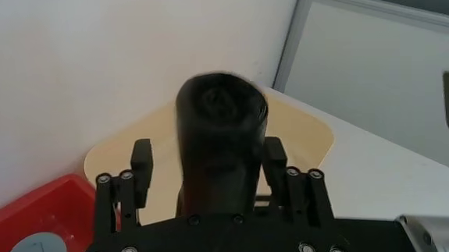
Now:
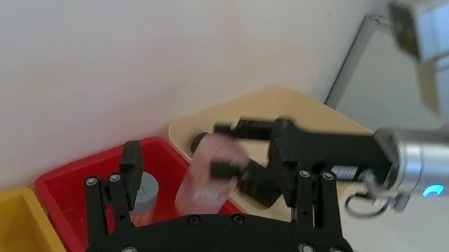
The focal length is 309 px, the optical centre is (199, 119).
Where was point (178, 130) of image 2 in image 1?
[100, 158]
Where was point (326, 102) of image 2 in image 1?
[274, 83]
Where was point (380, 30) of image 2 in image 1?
[318, 1]
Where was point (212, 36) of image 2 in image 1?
[116, 42]
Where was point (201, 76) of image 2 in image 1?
[115, 91]
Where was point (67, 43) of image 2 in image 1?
out of view
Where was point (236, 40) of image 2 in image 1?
[151, 41]
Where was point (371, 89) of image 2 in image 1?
[316, 64]
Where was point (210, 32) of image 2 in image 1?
[112, 38]
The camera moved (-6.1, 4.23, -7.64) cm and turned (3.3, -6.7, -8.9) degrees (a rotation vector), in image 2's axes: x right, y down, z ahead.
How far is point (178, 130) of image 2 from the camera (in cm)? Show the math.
In image 1: (100, 158)
Lens distortion: small
Corrected for the turn = (100, 158) rotated by (-3.3, 6.7, 8.9) degrees = (132, 162)
Parallax in x = 132 - 178 = -46 px
Pixels from centre = 132 - 199 = -67 px
Depth = (focal length × move right - pixels from centre × move ahead) / parallax = (309 × (-6.1) - (-67) × (-7.64)) / (-46) = (-1884.9 - 511.88) / (-46) = -2396.78 / (-46) = 52.1 cm
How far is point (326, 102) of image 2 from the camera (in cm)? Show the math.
In image 1: (274, 83)
Lens distortion: small
Corrected for the turn = (274, 83) rotated by (-3.3, 6.7, 8.9) degrees = (317, 115)
Parallax in y = 115 - 102 = 13 px
Pixels from centre = 115 - 119 = -4 px
Depth = (focal length × move down - pixels from centre × move ahead) / parallax = (309 × 4.23 - (-4) × (-7.64)) / 13 = (1307.07 - 30.56) / 13 = 1276.51 / 13 = 98.2 cm
